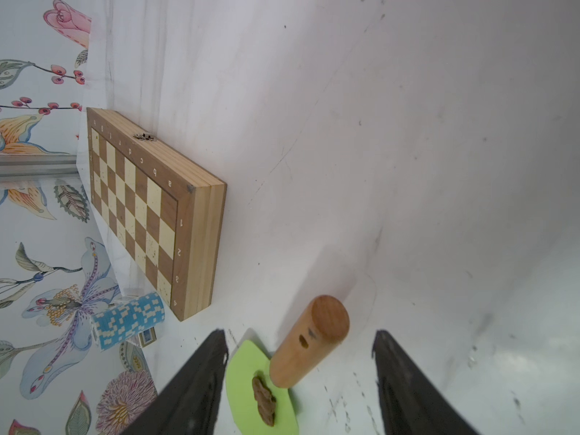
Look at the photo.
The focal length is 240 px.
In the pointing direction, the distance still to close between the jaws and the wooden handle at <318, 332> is 0.014 meters.
